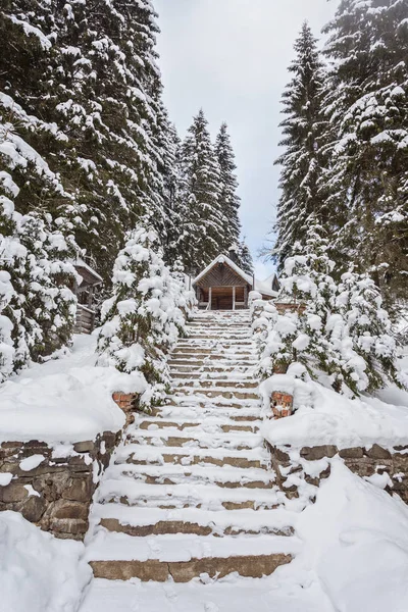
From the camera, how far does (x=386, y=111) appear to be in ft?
27.4

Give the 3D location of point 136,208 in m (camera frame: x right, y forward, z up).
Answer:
(-2.47, 11.70, 3.55)

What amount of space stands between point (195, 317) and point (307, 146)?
35.0 ft

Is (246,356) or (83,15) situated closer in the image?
(246,356)

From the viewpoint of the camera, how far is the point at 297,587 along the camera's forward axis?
94.0 inches

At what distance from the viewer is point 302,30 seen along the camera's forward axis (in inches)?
648

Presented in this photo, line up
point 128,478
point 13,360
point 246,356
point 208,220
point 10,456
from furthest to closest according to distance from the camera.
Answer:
point 208,220
point 246,356
point 13,360
point 128,478
point 10,456

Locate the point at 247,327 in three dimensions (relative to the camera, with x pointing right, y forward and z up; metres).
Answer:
(1.19, 8.84, -0.60)

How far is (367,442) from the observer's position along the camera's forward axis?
10.6ft

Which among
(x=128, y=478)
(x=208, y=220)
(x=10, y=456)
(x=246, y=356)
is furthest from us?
(x=208, y=220)

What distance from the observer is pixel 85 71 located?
9.91 metres

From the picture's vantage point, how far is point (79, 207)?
329 inches

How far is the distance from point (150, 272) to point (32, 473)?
3.29 m

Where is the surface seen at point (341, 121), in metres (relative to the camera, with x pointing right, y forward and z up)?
(4.42, 10.34, 5.93)

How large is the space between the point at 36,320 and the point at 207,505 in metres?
4.33

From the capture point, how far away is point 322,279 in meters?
5.20

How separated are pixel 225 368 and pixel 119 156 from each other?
8914 mm

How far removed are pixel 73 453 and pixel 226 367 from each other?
362 cm

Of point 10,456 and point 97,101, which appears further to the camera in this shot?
point 97,101

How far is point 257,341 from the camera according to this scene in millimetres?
6211

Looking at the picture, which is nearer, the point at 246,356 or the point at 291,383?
the point at 291,383

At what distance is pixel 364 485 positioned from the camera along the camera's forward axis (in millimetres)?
2969

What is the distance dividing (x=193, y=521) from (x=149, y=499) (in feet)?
1.71
